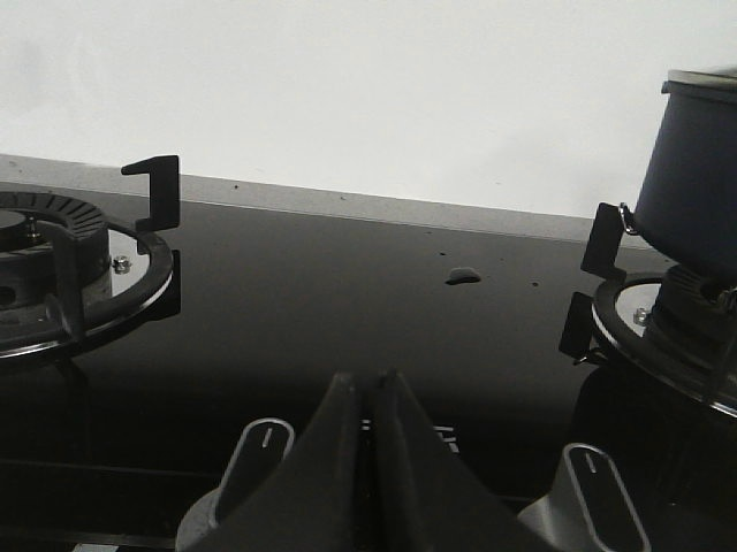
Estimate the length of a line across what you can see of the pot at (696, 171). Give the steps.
Physical span ≈ 9.7 cm
Opposite edges: (684, 71), (684, 263)
Span in the image = 263 - 71 = 192 px
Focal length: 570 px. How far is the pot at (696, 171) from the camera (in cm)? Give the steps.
Depth = focal length * physical span / span in the image = 570 * 9.7 / 192 = 28.8 cm
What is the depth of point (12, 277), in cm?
27.8
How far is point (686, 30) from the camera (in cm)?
51.6
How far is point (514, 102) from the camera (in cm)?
53.8
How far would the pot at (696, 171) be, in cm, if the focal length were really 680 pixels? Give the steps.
Depth = focal length * physical span / span in the image = 680 * 9.7 / 192 = 34.4 cm
